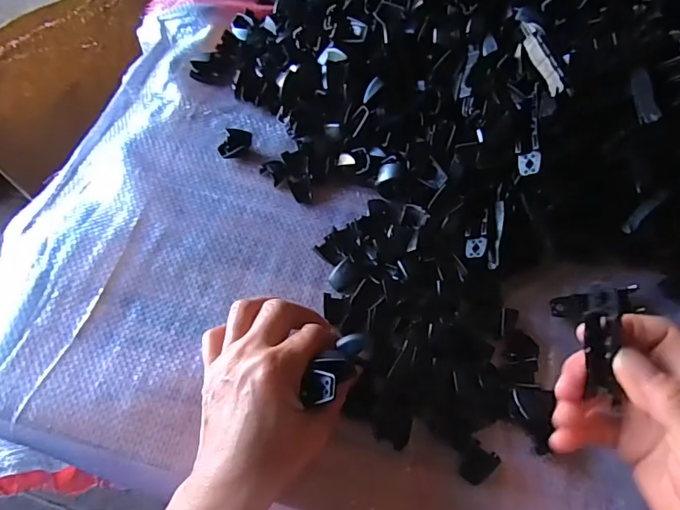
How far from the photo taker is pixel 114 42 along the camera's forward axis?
0.646m

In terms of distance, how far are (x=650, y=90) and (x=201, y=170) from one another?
1.082ft

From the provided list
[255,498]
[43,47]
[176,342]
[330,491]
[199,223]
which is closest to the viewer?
[255,498]

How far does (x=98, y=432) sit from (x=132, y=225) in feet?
0.497

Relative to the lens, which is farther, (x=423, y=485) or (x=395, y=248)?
(x=395, y=248)

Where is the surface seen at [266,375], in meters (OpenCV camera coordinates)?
(-0.039, 0.064, 0.251)

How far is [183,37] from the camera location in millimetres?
457

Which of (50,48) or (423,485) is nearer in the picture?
(423,485)

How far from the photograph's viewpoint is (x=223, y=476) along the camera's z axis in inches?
9.51

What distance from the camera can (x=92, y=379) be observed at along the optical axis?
1.025 feet

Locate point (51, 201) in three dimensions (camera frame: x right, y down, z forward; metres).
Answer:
(-0.236, -0.044, 0.387)

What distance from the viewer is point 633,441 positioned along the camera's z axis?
25.7cm

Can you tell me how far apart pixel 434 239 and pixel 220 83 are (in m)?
0.245

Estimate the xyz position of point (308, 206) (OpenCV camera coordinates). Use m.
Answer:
(-0.025, -0.038, 0.378)

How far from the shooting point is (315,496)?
0.280 metres

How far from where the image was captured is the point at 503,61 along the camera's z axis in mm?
338

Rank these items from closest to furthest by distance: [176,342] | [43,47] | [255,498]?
[255,498]
[176,342]
[43,47]

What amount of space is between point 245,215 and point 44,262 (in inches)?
5.95

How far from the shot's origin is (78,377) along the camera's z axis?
0.313 m

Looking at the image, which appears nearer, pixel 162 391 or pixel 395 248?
pixel 162 391

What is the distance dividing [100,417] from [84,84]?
51.0 centimetres

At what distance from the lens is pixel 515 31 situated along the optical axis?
34.2cm

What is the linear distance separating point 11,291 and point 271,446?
0.820 feet
